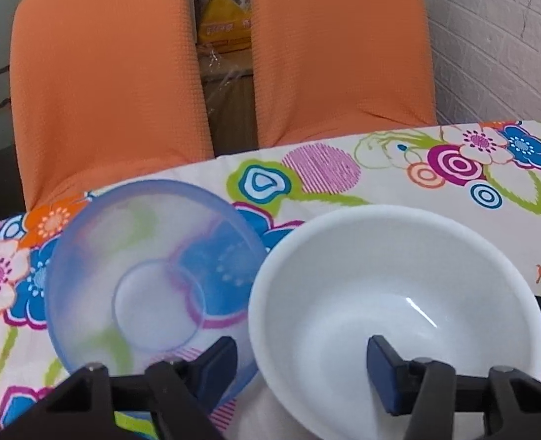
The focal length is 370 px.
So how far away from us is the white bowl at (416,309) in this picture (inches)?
~5.8 inches.
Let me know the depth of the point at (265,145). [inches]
~26.7 inches.
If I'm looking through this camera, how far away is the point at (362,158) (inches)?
~10.7 inches.
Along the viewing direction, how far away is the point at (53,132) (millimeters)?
~578 millimeters.
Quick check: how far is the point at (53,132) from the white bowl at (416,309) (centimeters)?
~66.6 centimeters.
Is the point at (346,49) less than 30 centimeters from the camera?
Nope.
